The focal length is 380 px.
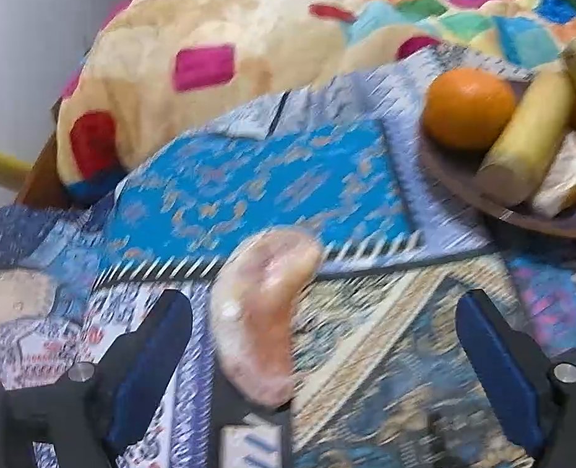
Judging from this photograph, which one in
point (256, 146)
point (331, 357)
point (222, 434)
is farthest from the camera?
point (256, 146)

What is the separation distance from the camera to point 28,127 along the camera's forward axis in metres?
1.22

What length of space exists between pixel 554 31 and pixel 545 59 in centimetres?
9.1

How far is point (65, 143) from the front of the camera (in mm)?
543

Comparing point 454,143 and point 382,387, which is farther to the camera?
point 454,143

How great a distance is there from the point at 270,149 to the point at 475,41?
0.40m

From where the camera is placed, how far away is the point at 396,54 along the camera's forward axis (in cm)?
41.8

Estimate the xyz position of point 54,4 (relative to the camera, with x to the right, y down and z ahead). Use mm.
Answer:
(-1165, -1042, 1317)

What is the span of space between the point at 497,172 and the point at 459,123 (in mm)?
51

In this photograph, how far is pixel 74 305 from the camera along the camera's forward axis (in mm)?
336

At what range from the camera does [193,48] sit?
0.51 m

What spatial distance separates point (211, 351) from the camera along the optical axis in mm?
190

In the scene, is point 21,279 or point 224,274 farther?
point 21,279

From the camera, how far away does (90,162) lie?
54.3 centimetres

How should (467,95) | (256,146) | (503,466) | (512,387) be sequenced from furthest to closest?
(256,146) > (467,95) > (503,466) > (512,387)

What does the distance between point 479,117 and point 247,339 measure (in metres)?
0.19

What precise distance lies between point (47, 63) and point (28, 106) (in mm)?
262

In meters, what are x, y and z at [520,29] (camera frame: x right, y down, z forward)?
(0.381, -0.332, 0.476)

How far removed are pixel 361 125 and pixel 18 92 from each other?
148.4cm

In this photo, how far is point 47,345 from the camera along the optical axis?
10.97 inches

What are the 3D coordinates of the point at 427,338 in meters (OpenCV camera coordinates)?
(0.067, 0.053, 0.174)

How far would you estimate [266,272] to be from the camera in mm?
199
